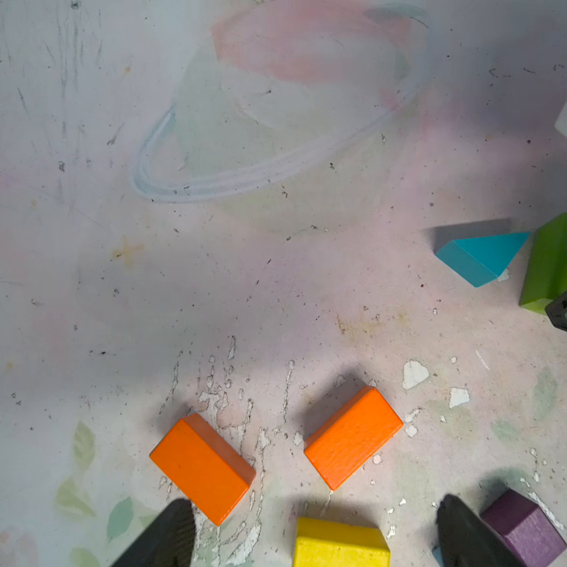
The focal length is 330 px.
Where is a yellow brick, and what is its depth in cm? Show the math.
Location: (342, 554)
Edge pixels: (294, 552), (389, 562)
Size in the image = √((389 − 294)² + (562 − 552)²) = 96 px
True size ≈ 5.7 cm
Distance from the camera = focal length × true size ÷ size in the image = 330 × 5.7 ÷ 96 = 19.6 cm
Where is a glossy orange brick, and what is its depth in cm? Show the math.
Location: (195, 458)
Edge pixels: (169, 431), (238, 501)
Size in the image = √((238 − 169)² + (501 − 431)²) = 98 px
True size ≈ 5.8 cm
Distance from the camera = focal length × true size ÷ size in the image = 330 × 5.8 ÷ 98 = 19.5 cm
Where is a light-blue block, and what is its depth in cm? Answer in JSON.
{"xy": [479, 258], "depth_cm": 22.1}
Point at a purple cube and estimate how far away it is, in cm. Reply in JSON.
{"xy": [518, 521], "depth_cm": 20.2}
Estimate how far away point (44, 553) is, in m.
0.221
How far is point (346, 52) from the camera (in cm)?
27.1
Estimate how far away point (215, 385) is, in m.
0.236
